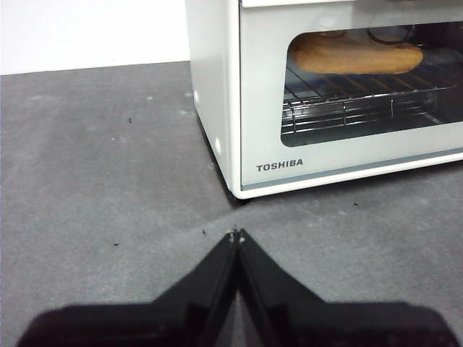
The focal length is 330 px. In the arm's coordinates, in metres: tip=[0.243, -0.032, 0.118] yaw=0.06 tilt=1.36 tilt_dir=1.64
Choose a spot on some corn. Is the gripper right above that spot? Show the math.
Corn: at (356, 57)
Going straight down, the gripper lands: below the image
Error right in the image ≈ 0.121 m
Error up in the image ≈ 0.262 m
Image right, in the arm's axes = (cos(yaw), sin(yaw)) = (cos(0.06), sin(0.06)) = (0.998, 0.060)
Image up, in the arm's axes = (-sin(yaw), cos(yaw)) = (-0.060, 0.998)
Move = error right · image right + error up · image up = 0.121 · (0.998, 0.060) + 0.262 · (-0.060, 0.998) = (0.105, 0.269) m
Target = tip + move = (0.243, -0.032) + (0.105, 0.269) = (0.348, 0.237) m
Distance to move = √(0.105² + 0.269²) = 0.289 m
Lined up (within 0.02 m)? 0.289 ≥ 0.02, so no
